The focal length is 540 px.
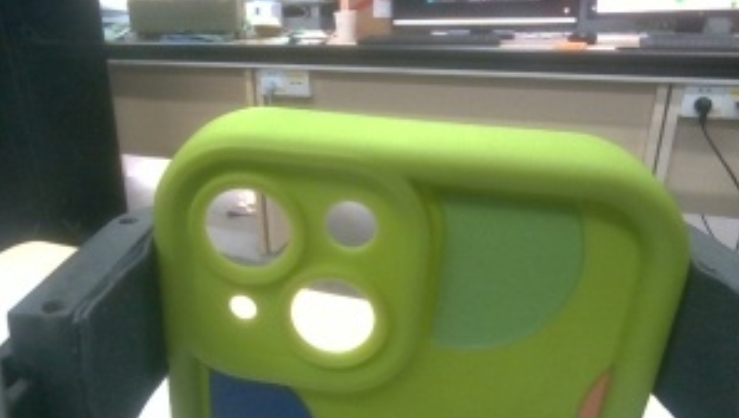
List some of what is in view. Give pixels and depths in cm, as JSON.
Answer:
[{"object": "phone case", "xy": [419, 307], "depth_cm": 8.0}]

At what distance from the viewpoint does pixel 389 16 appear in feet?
6.033

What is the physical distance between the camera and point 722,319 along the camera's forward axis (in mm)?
76

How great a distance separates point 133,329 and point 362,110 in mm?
1592

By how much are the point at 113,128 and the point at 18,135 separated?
24.8 centimetres

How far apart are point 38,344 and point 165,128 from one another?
6.398 ft

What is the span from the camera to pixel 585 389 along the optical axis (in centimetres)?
8.5

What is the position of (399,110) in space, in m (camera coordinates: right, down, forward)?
(0.086, -0.292, 1.606)

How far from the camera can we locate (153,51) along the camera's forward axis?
48.54 inches

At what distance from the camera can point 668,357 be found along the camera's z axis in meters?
0.087

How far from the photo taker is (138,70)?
5.925 ft

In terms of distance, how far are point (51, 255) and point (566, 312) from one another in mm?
659

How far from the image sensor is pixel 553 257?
79 millimetres

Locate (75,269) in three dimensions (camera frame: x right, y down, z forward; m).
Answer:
(-0.042, 0.009, 0.075)

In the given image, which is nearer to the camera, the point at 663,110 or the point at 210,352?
the point at 210,352

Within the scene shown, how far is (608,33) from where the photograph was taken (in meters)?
1.663

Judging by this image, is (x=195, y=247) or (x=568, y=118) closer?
(x=195, y=247)

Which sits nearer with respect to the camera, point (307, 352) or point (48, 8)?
point (307, 352)
